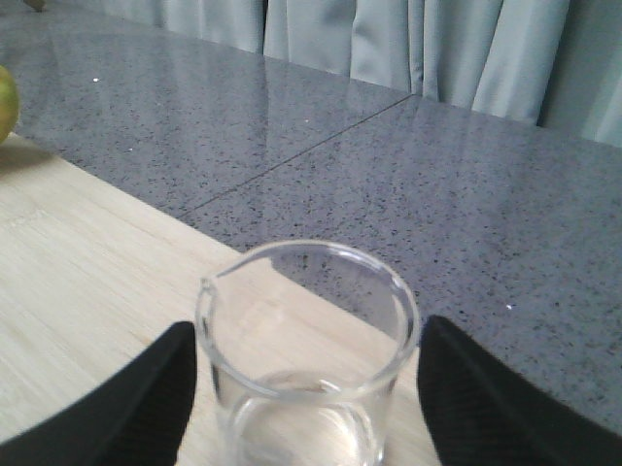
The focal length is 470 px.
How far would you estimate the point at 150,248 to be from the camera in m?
0.214

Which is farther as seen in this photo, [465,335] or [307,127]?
[307,127]

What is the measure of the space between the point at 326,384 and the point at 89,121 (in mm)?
314

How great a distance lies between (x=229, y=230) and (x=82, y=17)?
0.603 metres

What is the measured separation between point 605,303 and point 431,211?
0.103m

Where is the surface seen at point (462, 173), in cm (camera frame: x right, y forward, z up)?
(10.4, 33.9, 3.5)

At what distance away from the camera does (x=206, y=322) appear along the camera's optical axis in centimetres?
9.6

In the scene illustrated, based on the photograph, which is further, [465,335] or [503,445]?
[465,335]

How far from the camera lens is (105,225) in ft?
0.743

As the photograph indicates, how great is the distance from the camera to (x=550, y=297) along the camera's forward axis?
0.228 m

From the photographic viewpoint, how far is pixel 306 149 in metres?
0.358

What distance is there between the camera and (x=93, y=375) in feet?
0.506

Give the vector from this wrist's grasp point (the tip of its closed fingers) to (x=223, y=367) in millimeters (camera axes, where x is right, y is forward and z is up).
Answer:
(-20, -19, 2)

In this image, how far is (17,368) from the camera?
155mm

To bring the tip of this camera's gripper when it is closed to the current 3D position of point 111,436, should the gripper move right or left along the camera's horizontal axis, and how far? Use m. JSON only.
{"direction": "left", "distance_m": 0.030}

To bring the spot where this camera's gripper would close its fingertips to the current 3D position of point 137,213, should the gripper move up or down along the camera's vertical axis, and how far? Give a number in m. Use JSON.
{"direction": "up", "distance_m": 0.036}

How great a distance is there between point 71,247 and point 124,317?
0.184ft

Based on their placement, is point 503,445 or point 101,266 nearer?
point 503,445

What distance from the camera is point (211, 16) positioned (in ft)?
2.009

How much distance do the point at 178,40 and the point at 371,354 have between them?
0.567 metres

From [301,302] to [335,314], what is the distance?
0.015 metres

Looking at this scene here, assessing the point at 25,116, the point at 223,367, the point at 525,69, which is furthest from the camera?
the point at 525,69

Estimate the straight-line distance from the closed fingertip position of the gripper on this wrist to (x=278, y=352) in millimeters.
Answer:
53

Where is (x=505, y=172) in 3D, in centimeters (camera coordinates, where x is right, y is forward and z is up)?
(13.7, 34.3, 3.6)

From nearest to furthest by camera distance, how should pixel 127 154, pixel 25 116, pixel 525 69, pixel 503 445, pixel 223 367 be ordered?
1. pixel 503 445
2. pixel 223 367
3. pixel 127 154
4. pixel 25 116
5. pixel 525 69

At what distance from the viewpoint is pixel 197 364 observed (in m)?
0.108

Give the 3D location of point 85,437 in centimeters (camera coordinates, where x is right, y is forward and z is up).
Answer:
(-3.3, 6.8, -3.0)
